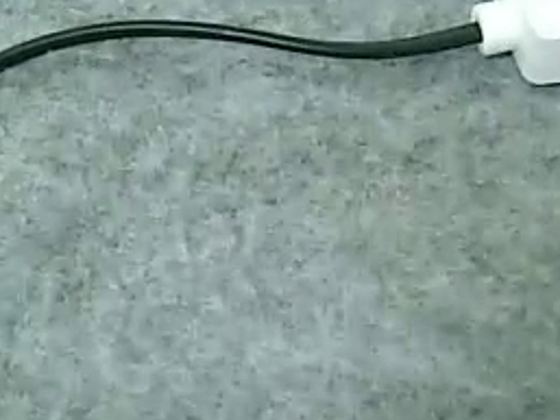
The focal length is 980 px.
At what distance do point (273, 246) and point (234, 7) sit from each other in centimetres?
6.4

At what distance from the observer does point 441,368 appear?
0.194m

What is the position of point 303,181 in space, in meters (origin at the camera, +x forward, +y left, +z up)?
(0.215, -0.005, 0.006)

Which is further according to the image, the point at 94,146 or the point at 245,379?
the point at 94,146

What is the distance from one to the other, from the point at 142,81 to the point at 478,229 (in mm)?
82

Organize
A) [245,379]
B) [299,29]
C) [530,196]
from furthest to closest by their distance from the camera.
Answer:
[299,29]
[530,196]
[245,379]

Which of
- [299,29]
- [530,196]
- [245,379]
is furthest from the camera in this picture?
[299,29]

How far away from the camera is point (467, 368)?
194 mm

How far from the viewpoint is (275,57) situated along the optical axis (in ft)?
0.760

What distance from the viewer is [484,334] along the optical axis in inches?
7.80

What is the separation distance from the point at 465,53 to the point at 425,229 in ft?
0.155

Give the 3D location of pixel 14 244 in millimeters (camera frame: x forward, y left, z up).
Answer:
(206, 56, -7)

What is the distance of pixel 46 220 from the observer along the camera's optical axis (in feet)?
0.687

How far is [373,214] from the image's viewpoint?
21.1 centimetres

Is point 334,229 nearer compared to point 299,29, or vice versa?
point 334,229

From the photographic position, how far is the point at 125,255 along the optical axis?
206 mm

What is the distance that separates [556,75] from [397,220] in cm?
4.9

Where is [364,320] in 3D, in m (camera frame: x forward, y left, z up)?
(0.199, -0.017, -0.023)

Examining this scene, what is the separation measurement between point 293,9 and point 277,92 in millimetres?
24

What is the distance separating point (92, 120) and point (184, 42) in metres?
0.029

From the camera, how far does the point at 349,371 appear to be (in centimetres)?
19.4

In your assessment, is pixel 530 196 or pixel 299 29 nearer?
pixel 530 196

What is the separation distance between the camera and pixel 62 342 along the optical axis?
0.196 metres
